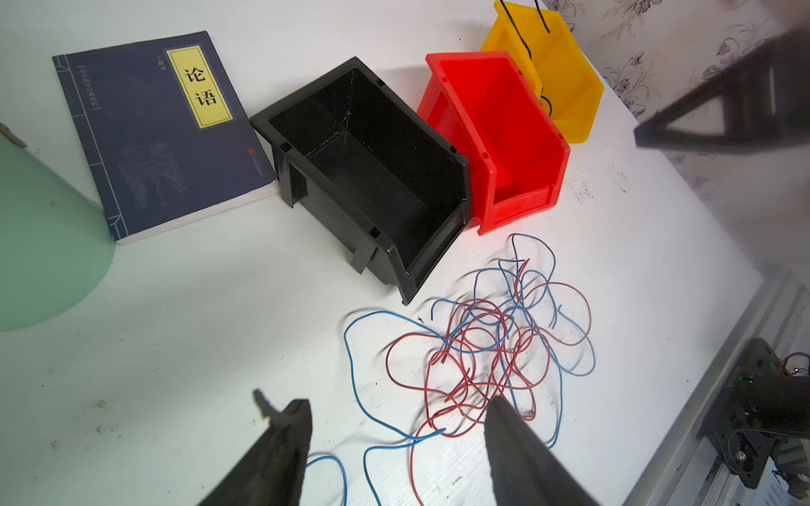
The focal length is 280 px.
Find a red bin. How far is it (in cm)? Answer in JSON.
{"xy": [479, 106], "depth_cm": 38.7}
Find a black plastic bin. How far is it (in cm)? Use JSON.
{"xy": [367, 165], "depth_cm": 31.5}
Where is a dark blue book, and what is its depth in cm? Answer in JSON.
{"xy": [178, 162], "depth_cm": 25.0}
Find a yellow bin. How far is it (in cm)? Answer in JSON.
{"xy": [566, 85], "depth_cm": 41.6}
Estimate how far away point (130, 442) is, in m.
0.188
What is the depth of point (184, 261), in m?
0.233
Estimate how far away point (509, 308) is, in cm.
30.8
